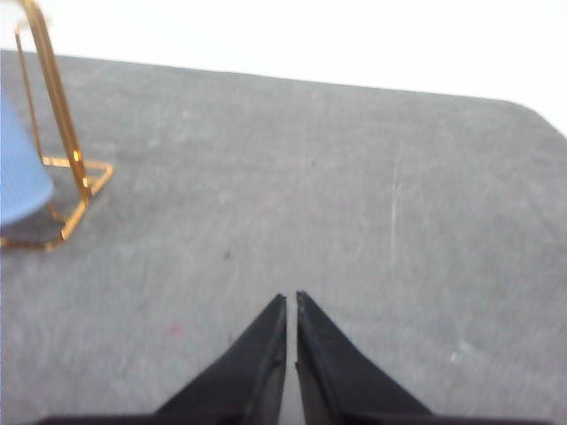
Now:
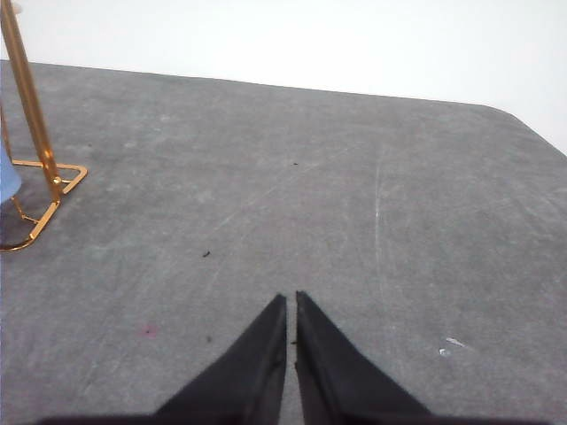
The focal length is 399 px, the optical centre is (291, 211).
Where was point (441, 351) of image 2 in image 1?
[453, 357]
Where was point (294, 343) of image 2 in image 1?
moved
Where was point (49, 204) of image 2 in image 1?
[78, 203]
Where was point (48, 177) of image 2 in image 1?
[76, 177]
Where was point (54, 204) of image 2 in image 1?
[83, 204]
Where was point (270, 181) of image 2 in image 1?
[289, 181]
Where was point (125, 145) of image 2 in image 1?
[149, 143]
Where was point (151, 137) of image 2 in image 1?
[173, 135]
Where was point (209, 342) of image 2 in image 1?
[230, 342]
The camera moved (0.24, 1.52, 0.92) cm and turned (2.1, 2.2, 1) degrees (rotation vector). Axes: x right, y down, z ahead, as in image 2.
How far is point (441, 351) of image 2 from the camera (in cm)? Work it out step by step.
In image 1: (453, 357)
Lens distortion: small
Corrected for the turn = (453, 357) rotated by (-2.1, -2.2, -1) degrees = (440, 369)
Parallax in y = 369 - 351 = 18 px
Pixels from centre = 369 - 211 = 158 px
Depth = (focal length · move down - pixels from centre · move ahead) / parallax = (399 · 1.52 - 158 · 0.92) / 18 = (606.48 - 145.36) / 18 = 461.12 / 18 = 25.6 cm
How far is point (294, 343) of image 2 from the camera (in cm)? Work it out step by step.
In image 1: it moved, so can't triangulate
Depth by eye ≈ 11.1 cm
